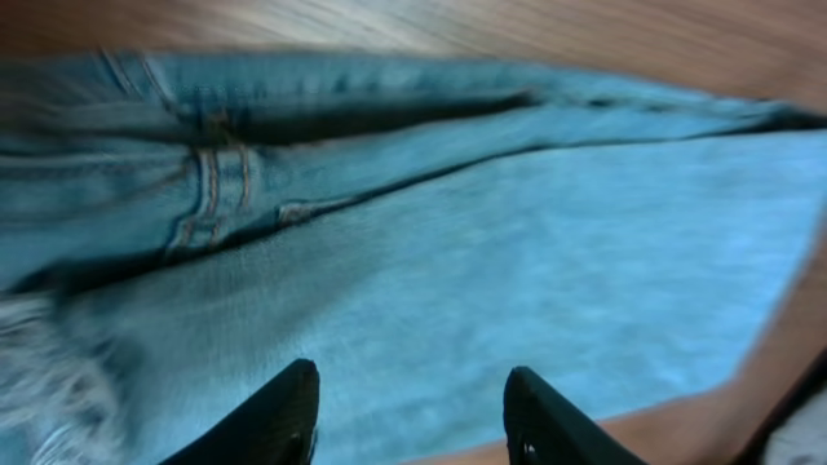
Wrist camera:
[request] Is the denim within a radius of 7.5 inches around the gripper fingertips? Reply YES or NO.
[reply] YES
